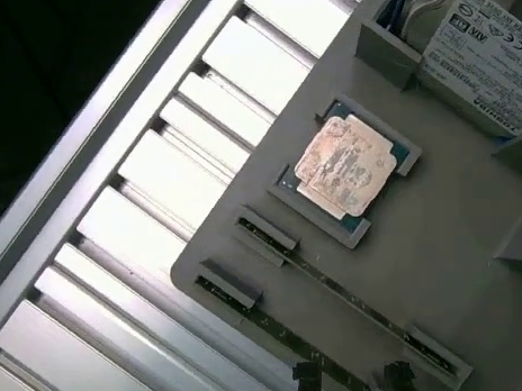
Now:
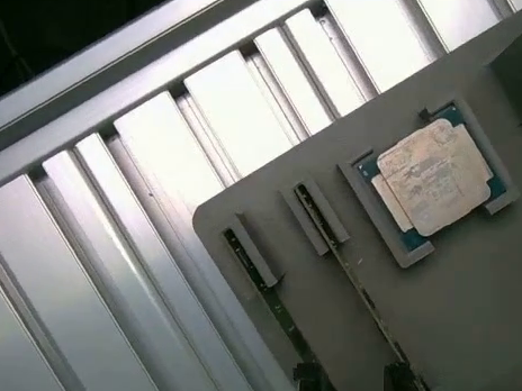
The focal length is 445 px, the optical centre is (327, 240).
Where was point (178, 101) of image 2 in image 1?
[120, 189]
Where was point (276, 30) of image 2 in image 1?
[174, 100]
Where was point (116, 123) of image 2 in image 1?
[79, 227]
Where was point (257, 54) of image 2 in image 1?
[167, 125]
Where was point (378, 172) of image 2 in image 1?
[299, 181]
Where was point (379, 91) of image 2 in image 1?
[277, 113]
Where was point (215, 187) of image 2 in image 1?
[179, 245]
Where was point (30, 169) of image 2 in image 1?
[27, 293]
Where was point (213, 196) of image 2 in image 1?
[179, 254]
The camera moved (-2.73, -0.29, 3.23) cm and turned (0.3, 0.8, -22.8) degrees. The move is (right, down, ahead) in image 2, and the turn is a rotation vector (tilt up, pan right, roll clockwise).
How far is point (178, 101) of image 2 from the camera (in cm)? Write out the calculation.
Match in image 1: (120, 189)
Lens distortion: small
Without the rotation = (120, 189) rotated by (-0.3, -0.8, 22.8) degrees = (149, 113)
Shift in x = 149 - 178 = -29 px
Pixels from centre = 149 - 327 = -178 px
Depth = (focal length * move right - pixels from centre * move ahead) / shift = (445 * (-2.73) - (-178) * 3.23) / (-29) = (-1214.85 - (-574.94)) / (-29) = -639.91 / (-29) = 22.1 cm
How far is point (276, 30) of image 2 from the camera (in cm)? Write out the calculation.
Match in image 1: (174, 100)
Lens distortion: small
Without the rotation = (174, 100) rotated by (-0.3, -0.8, 22.8) degrees = (234, 52)
Shift in x = 234 - 276 = -42 px
Pixels from centre = 234 - 327 = -93 px
Depth = (focal length * move right - pixels from centre * move ahead) / shift = (445 * (-2.73) - (-93) * 3.23) / (-42) = (-1214.85 - (-300.39)) / (-42) = -914.46 / (-42) = 21.8 cm
